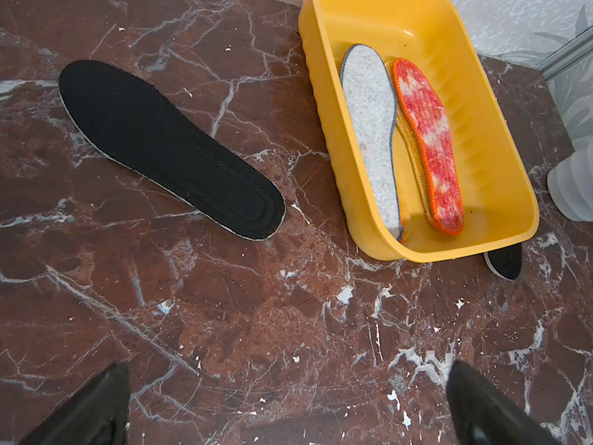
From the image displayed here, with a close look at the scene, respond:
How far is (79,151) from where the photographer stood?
0.880 feet

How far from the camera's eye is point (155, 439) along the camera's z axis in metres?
0.240

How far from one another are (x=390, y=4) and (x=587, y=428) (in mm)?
577

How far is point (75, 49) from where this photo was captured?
0.949 ft

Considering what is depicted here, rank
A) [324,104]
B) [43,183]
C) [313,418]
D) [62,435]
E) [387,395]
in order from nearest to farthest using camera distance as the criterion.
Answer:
[62,435]
[43,183]
[313,418]
[387,395]
[324,104]

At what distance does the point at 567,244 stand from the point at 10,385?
0.694m

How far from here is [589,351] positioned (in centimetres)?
45.9

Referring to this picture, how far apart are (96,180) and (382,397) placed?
1.060 ft

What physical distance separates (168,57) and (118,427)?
1.095 feet

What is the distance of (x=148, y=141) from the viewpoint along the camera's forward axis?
0.935 ft

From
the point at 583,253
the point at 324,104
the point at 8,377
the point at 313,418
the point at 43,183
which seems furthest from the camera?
the point at 583,253

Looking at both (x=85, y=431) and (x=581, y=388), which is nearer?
(x=85, y=431)

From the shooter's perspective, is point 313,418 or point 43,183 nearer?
point 43,183

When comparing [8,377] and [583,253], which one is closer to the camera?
[8,377]

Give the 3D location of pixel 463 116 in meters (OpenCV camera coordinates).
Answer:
(0.237, -0.143, 0.445)

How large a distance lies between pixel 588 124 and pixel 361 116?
1.896 ft

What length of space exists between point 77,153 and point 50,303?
0.117 metres

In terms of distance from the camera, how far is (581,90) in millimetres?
641

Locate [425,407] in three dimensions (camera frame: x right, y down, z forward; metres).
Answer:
(0.130, 0.173, 0.334)

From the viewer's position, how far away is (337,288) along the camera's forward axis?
13.01 inches

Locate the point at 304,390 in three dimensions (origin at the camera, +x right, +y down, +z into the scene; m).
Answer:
(0.007, 0.138, 0.291)

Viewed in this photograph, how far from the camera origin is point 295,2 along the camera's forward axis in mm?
433

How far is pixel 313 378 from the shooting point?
296mm
